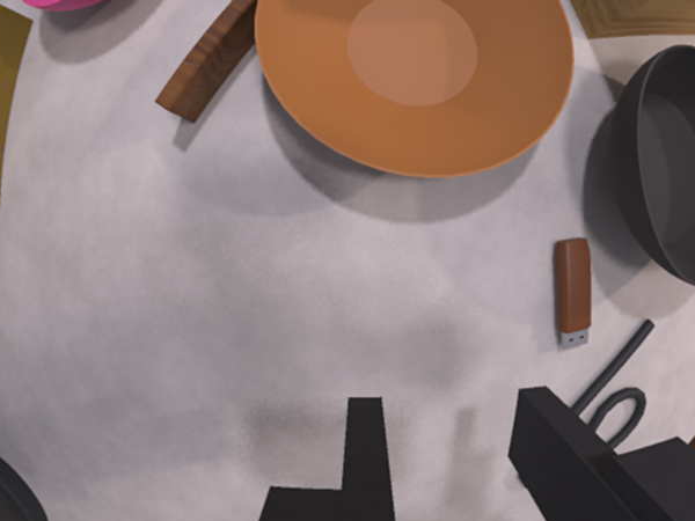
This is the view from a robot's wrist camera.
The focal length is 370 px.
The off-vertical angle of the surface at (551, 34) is 45°.
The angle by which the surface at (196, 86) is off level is 90°.
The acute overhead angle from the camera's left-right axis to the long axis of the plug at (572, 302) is 80°.
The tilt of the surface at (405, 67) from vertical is 90°.
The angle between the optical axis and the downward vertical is 8°.
